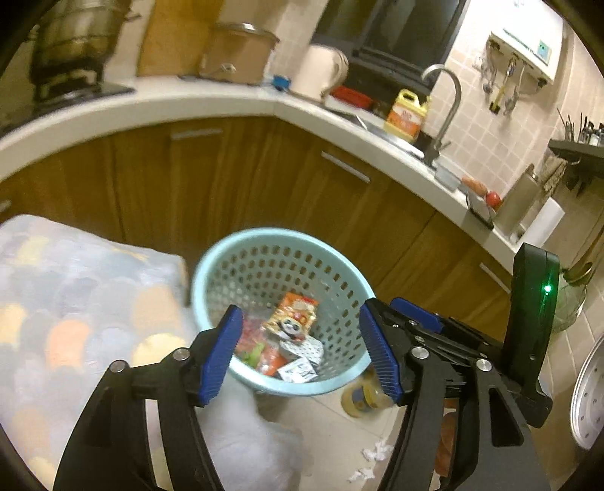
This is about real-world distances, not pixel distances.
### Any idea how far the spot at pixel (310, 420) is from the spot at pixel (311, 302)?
Straight line: 0.587 meters.

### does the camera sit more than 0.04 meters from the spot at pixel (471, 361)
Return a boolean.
True

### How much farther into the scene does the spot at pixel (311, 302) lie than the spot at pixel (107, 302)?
I'd say 0.300 meters.

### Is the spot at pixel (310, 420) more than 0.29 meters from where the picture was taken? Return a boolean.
True

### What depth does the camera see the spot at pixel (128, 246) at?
Depth: 0.226 meters.

